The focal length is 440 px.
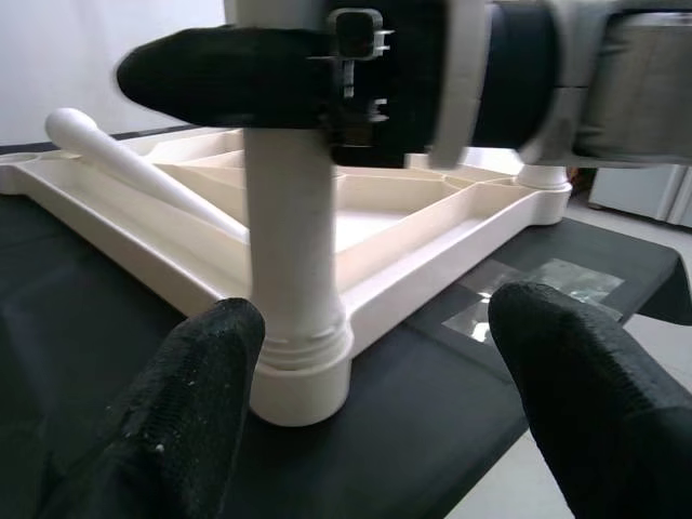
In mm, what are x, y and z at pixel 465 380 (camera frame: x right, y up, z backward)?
(67, -72, -261)

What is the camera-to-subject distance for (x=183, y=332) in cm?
7.7

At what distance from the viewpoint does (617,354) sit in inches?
2.57

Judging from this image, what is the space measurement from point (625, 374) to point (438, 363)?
21.5cm

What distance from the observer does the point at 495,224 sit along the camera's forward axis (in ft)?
1.308

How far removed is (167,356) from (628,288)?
1.314ft

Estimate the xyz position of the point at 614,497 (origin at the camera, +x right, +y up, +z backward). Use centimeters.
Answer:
(3.7, -3.3, -6.2)

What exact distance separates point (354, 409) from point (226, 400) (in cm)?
16.7

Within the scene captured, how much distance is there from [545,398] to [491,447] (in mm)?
165

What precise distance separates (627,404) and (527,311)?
0.029 meters

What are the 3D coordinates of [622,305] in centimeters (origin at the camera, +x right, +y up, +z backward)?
(21.3, -3.7, -34.9)

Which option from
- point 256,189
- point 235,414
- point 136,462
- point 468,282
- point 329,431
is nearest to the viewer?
point 136,462

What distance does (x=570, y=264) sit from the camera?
15.93 inches

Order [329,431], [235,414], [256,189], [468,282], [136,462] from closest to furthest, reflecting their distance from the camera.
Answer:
[136,462] → [235,414] → [256,189] → [329,431] → [468,282]

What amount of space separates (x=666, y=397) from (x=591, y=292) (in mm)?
343

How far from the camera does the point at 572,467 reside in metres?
0.069

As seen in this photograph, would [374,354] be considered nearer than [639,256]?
Yes

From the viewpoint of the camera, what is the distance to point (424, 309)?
0.320 meters

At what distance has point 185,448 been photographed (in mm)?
61

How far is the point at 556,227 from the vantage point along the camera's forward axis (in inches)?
18.53

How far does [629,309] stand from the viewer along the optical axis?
13.53 inches

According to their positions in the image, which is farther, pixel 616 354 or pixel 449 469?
pixel 449 469

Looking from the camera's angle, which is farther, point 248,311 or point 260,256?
point 260,256
